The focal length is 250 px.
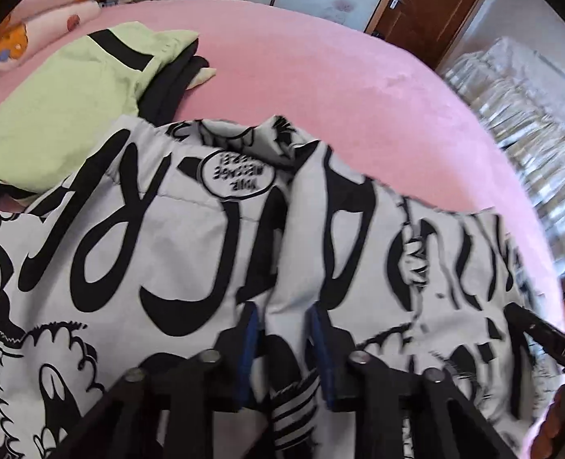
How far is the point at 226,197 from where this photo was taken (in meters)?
0.148

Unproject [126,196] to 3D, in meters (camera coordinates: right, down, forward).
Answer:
(-0.097, -0.022, 0.134)

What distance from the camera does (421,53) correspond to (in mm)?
1895

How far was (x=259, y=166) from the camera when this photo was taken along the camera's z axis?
161mm

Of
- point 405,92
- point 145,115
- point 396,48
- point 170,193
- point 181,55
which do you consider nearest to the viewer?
point 170,193

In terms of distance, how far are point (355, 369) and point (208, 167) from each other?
0.141 meters

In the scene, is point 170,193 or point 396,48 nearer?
point 170,193

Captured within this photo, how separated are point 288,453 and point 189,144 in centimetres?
19.3

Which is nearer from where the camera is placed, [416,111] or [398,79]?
[416,111]

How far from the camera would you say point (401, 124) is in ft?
1.138

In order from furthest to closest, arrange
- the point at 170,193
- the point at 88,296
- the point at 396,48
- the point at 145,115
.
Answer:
1. the point at 396,48
2. the point at 145,115
3. the point at 170,193
4. the point at 88,296

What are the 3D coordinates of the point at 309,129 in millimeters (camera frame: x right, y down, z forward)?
(29, -109, 255)

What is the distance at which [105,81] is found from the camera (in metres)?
0.190

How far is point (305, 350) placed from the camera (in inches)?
3.96

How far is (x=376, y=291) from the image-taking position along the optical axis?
0.411ft

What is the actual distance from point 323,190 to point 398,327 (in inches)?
3.44

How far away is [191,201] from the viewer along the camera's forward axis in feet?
0.466

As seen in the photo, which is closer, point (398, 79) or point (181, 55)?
point (181, 55)

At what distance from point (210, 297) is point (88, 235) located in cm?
8.6

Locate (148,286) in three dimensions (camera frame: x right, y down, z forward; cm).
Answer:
(-6.9, 2.8, 11.4)

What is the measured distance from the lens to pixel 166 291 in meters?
0.115

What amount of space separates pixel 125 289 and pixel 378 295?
5.32 inches

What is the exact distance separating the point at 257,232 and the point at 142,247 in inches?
2.59
